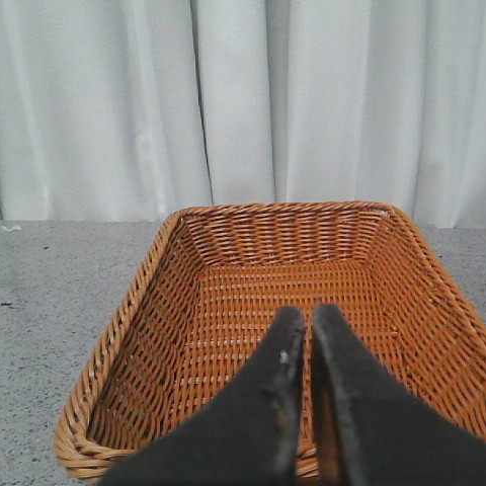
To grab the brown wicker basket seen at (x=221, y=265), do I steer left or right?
That's left.
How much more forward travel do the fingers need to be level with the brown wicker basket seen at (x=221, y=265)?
Around 37.1 centimetres forward.
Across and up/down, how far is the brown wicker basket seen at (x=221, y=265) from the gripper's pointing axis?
The gripper should go 8.3 centimetres left and 15.1 centimetres down.
